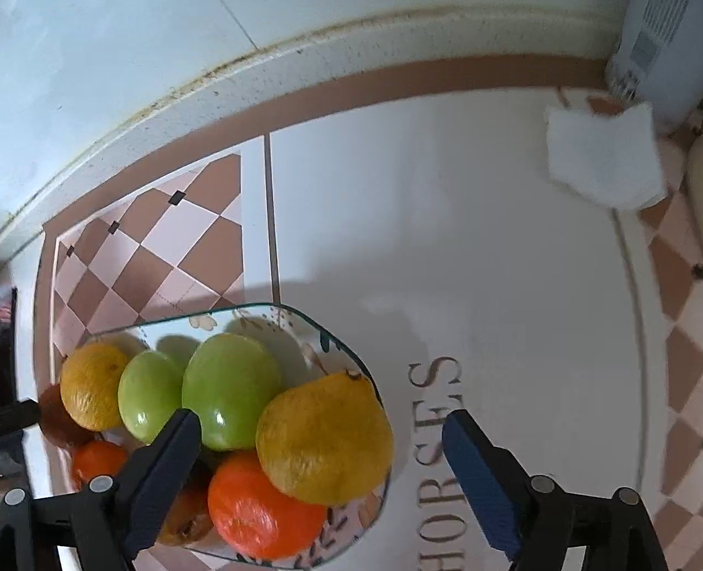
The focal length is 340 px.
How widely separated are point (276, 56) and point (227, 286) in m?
0.169

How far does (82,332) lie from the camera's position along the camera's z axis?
0.247 m

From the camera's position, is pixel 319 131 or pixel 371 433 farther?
pixel 319 131

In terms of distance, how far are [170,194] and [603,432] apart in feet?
1.159

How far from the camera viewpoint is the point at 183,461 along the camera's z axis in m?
0.086

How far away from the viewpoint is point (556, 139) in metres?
0.175

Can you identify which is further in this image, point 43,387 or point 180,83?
point 43,387

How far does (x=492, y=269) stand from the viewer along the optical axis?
0.596ft

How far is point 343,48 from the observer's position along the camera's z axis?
0.659ft

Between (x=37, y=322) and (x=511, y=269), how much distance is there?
0.473m

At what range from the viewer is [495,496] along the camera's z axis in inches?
2.72

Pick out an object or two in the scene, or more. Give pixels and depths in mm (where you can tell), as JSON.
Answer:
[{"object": "white paper", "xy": [599, 156]}, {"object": "white container", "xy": [665, 28]}, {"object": "yellow-orange citrus", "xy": [326, 437], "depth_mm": 111}, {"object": "plate", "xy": [306, 343], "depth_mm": 174}]

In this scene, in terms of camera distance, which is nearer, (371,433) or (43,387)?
(371,433)

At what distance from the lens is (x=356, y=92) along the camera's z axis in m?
0.223

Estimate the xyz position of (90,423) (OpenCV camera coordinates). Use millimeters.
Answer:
(-171, 87, 161)

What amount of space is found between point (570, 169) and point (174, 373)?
266 mm

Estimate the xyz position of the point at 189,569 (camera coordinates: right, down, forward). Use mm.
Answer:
(-128, 229, 180)

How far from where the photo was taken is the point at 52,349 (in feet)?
0.846
